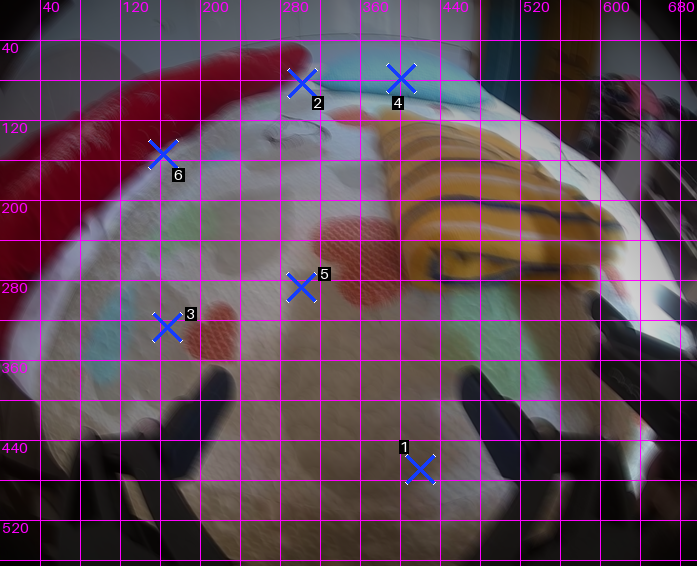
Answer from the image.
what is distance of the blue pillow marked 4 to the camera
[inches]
The camera is 18.0 in from the blue pillow marked 4.

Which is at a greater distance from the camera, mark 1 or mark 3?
Mark 3.

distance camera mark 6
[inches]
Close to 14.6 in.

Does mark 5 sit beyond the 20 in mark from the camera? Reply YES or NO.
NO

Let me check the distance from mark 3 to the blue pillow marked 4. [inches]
About 25.4 in, straight-line.

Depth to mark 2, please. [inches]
It's roughly 30.2 in from the lens.

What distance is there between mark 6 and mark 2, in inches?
That's roughly 26.7 in.

